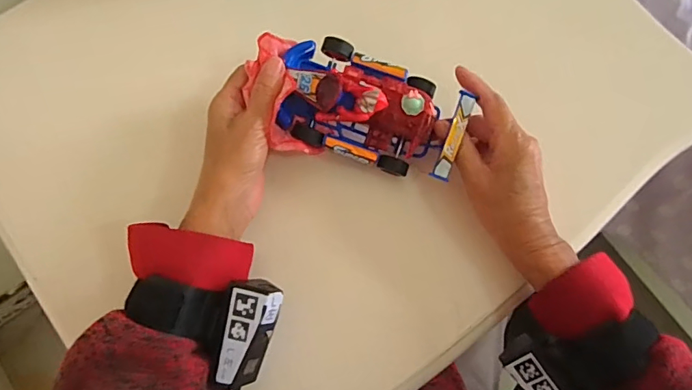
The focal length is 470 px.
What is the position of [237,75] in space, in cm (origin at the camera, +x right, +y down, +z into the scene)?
(-8.3, -9.1, 35.7)

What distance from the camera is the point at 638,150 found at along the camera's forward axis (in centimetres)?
48.1

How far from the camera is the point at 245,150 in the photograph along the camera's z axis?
1.069 ft

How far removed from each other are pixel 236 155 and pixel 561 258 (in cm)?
23.6

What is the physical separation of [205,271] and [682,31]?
0.586 meters

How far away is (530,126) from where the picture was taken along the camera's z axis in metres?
0.566

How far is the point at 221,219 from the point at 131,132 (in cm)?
15.4

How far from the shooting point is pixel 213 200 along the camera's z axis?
12.31 inches

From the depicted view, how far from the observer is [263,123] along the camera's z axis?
33.1 centimetres

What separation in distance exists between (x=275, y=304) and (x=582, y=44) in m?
0.418

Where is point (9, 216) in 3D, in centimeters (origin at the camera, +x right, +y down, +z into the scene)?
(-26.8, 1.7, 37.1)

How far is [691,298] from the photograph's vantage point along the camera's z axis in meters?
0.701

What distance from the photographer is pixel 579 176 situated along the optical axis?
540 millimetres

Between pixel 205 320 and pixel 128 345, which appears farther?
pixel 205 320

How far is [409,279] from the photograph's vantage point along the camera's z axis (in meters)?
0.362

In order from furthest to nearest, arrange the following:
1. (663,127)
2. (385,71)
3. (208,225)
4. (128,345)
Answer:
(663,127)
(385,71)
(208,225)
(128,345)

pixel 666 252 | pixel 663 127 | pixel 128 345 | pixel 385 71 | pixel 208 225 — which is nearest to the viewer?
pixel 128 345

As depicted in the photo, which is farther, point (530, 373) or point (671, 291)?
point (671, 291)

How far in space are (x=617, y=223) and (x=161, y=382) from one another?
0.703 meters

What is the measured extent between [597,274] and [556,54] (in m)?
0.297

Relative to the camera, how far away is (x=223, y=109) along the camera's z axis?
1.112 ft

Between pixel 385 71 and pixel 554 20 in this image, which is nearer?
pixel 385 71

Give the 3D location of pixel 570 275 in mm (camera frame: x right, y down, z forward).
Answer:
(154, 55, 321)
